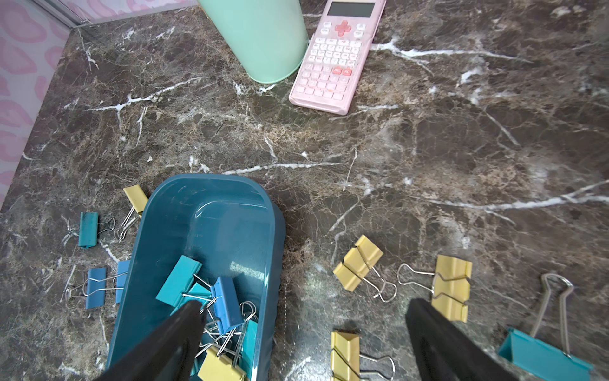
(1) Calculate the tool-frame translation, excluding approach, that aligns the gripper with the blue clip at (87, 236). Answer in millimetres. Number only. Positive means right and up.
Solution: (-337, -118)
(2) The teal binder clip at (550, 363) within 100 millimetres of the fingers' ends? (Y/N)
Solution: N
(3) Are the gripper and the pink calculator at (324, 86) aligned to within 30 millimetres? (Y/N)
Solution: N
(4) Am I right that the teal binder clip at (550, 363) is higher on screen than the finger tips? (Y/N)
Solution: N
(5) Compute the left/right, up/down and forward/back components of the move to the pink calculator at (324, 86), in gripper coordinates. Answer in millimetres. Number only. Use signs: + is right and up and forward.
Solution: (26, 78, 233)
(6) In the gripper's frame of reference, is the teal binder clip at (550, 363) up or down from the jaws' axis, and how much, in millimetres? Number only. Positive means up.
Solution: -100
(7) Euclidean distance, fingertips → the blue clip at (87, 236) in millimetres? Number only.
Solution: 411
